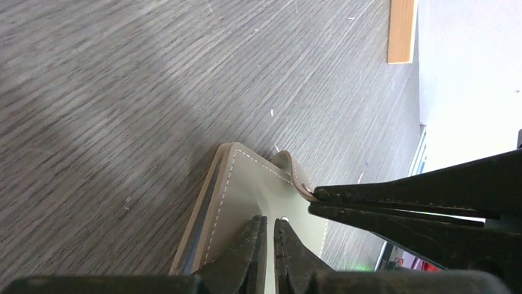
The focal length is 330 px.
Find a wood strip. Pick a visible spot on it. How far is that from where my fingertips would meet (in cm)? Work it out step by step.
Where the fingertips would meet: pixel (267, 222), depth ≈ 14.9 cm
Wood strip: pixel (401, 33), depth ≈ 33.1 cm
Forward = object depth - fingertip depth = 33.1 - 14.9 = 18.2 cm
Right of the fingertips ≈ 13.4 cm
Down from the fingertips ≈ -17.0 cm
Distance = √(forward² + right² + down²) = √(18.2² + 13.4² + (-17.0)²) = 28.3 cm
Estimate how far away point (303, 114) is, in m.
0.207
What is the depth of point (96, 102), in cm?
9.8
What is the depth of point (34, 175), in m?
0.087
